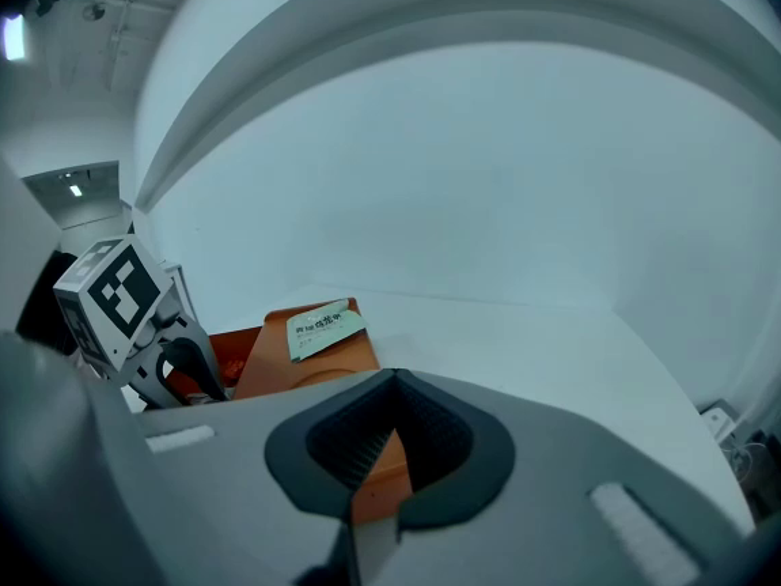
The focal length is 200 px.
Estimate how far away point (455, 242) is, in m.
0.424
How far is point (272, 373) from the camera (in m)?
0.166
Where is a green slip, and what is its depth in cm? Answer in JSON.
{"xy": [321, 329], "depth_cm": 22.0}
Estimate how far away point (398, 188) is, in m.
0.435
